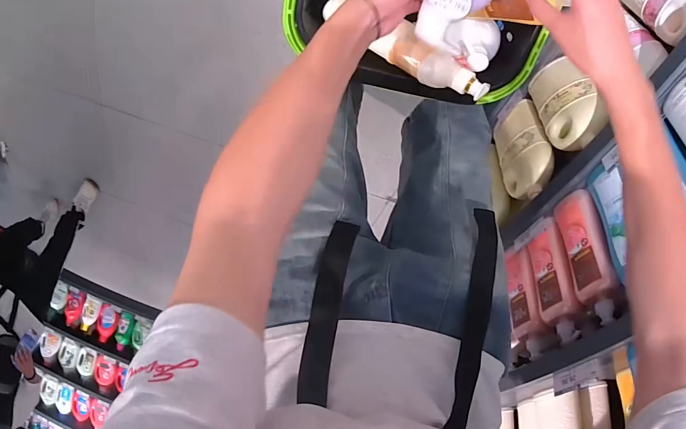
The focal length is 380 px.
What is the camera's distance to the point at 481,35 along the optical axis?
1.559 feet

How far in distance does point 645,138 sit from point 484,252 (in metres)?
0.270

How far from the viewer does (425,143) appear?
0.671m

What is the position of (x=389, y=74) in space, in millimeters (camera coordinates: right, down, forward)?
(62, -197, 512)

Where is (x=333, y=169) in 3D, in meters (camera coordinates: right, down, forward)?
(-0.014, -0.060, 0.507)

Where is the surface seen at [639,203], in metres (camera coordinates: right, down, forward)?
(0.234, -0.006, 0.237)

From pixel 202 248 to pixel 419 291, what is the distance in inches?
11.52

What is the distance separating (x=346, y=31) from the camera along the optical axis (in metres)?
0.309

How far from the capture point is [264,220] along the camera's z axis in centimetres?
27.0

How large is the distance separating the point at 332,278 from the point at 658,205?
34.1cm

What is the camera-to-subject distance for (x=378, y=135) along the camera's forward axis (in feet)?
4.070

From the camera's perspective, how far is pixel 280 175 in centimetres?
27.8

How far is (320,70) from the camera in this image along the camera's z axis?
299mm

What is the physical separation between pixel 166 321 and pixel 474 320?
341mm

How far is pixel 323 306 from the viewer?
41.7 cm

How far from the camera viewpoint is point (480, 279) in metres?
0.448

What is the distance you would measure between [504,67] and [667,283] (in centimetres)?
39.8
